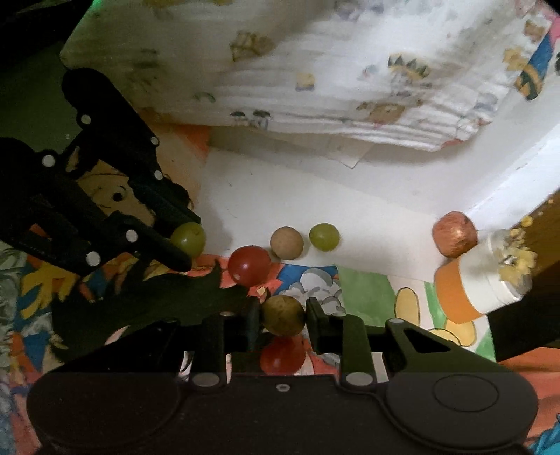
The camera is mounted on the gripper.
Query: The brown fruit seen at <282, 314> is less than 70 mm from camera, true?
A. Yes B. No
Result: B
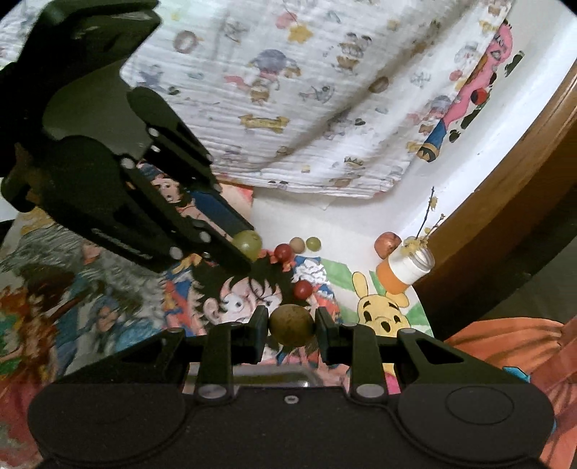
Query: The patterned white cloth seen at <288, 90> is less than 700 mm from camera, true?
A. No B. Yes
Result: B
